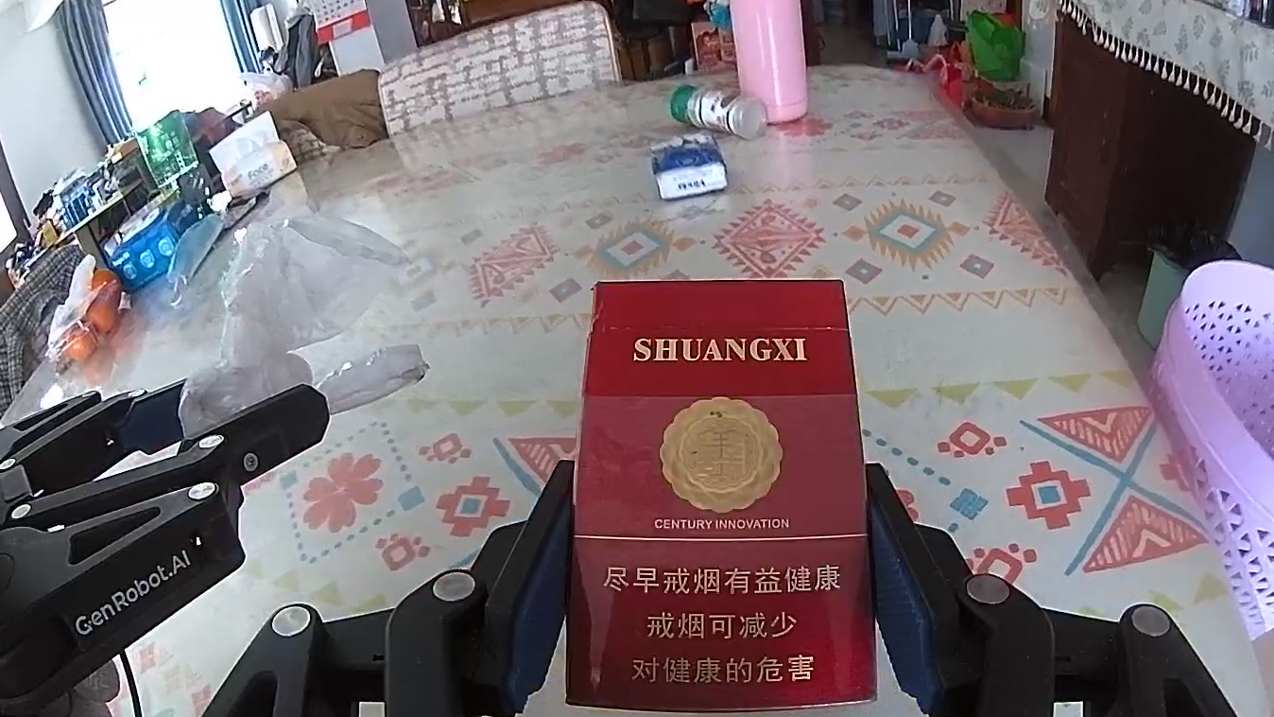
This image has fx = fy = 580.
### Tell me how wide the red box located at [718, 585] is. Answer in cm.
5.3

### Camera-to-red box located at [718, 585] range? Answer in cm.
9.3

